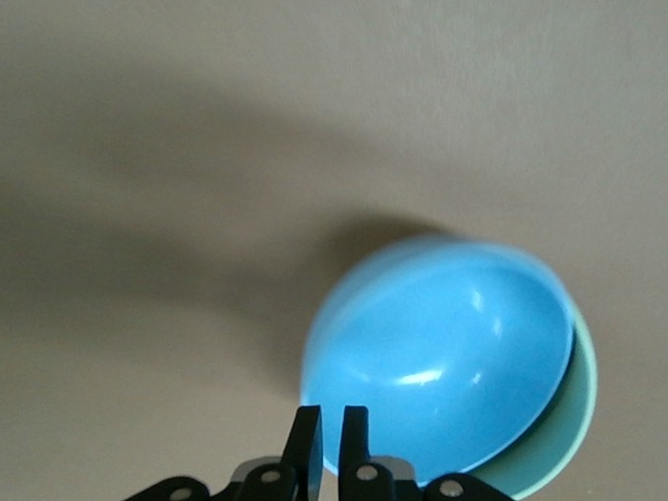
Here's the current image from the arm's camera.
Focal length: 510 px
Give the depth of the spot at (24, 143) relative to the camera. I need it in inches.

9.8 in

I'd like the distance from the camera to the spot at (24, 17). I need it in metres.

0.231 m

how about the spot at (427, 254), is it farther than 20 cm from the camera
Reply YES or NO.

YES

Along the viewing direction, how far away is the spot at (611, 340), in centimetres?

30.9 cm

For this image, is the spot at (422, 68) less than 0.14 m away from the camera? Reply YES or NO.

NO

